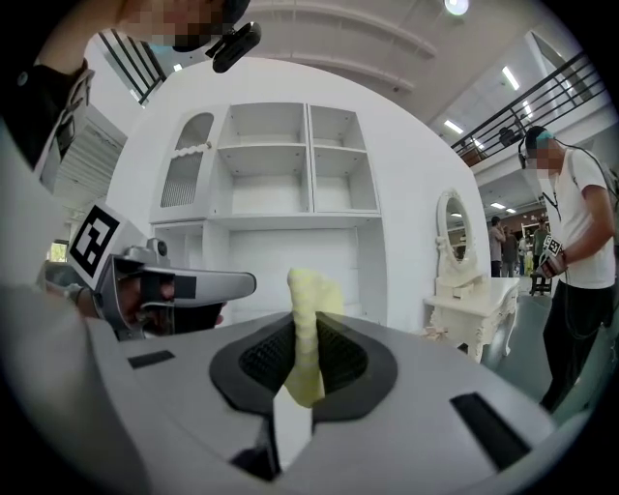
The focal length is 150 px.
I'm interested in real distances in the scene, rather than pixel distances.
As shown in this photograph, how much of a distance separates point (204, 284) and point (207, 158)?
651 millimetres

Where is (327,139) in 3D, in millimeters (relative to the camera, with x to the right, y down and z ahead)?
(122, -698, 858)

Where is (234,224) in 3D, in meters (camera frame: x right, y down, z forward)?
(-0.325, -0.080, 0.591)

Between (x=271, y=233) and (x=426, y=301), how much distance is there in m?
1.13

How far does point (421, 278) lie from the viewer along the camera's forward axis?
86.2 cm

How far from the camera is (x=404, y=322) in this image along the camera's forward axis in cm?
81.0

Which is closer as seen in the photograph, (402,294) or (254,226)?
(254,226)

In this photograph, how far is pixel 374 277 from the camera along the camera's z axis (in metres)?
0.64

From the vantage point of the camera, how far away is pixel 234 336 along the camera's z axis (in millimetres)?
60

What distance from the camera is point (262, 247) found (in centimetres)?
75.2

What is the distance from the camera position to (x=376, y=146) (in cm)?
94.2

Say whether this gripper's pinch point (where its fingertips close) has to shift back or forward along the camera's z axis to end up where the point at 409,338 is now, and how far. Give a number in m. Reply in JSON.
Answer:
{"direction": "back", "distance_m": 0.049}

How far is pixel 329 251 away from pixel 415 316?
0.79 metres

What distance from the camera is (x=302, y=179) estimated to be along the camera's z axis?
70.2 centimetres

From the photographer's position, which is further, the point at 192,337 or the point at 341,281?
the point at 341,281

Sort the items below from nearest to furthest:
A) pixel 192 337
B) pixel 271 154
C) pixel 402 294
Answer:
pixel 192 337, pixel 271 154, pixel 402 294

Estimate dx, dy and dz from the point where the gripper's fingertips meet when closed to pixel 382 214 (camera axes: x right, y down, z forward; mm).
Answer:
(317, -176, 467)

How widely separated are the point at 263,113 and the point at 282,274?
0.90 metres

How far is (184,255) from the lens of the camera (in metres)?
0.63

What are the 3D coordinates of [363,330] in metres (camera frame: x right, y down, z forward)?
(0.031, 0.050, 0.074)

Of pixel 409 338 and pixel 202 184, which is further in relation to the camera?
pixel 202 184

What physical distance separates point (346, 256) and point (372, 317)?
1.152 feet

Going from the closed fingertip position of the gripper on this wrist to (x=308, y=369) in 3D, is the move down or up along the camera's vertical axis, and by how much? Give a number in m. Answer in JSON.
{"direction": "down", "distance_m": 0.043}

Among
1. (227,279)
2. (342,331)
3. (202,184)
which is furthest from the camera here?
(202,184)

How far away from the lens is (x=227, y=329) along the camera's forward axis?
68mm

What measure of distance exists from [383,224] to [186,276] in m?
0.64

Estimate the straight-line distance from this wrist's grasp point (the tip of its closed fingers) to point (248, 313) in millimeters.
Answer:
715
